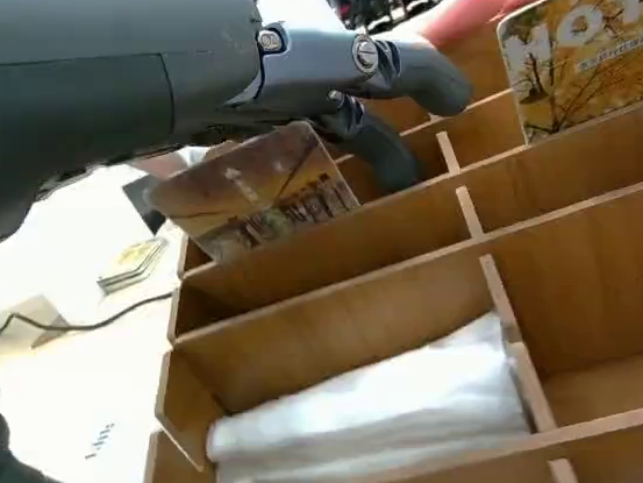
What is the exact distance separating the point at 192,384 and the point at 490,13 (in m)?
0.155

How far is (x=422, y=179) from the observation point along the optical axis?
0.556 feet

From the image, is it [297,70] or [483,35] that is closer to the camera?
[297,70]

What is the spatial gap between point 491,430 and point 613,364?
0.055 m

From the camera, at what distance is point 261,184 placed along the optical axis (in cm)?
14.6

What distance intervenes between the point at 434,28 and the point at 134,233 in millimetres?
542

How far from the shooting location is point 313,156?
139 millimetres

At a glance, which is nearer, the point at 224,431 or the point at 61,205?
the point at 224,431

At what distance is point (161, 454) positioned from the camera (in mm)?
138

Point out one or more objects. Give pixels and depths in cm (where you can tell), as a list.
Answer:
- brownish card (256, 191): 14.8 cm
- yellow card (624, 38)

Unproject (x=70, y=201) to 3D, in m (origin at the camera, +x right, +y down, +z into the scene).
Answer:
(-0.276, -0.043, 0.556)

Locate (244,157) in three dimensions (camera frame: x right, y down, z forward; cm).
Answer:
(-2.1, -2.3, 13.9)

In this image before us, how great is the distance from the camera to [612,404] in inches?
5.26

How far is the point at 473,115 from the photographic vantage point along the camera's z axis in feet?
0.523

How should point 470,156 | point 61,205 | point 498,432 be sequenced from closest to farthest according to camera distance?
point 498,432 → point 470,156 → point 61,205

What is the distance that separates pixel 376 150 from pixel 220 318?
0.079 metres

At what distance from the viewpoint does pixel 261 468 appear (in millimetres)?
140

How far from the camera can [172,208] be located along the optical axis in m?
0.154
